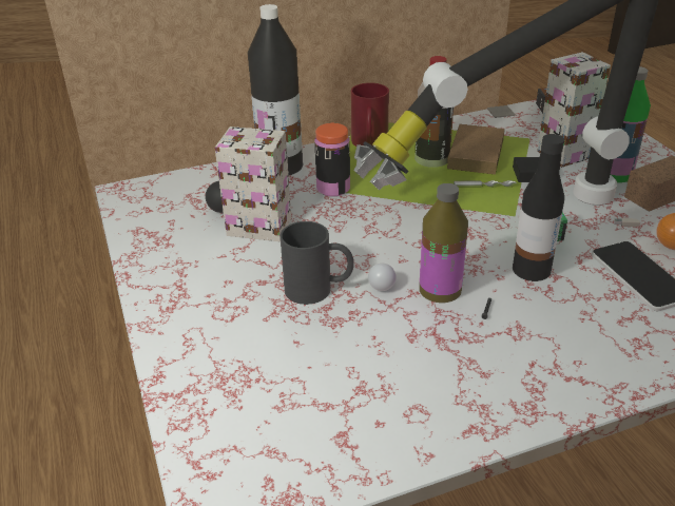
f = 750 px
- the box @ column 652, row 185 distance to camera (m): 1.28
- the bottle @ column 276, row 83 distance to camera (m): 1.32
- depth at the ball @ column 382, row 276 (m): 1.12
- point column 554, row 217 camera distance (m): 1.09
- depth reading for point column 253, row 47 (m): 1.30
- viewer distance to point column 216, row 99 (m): 1.78
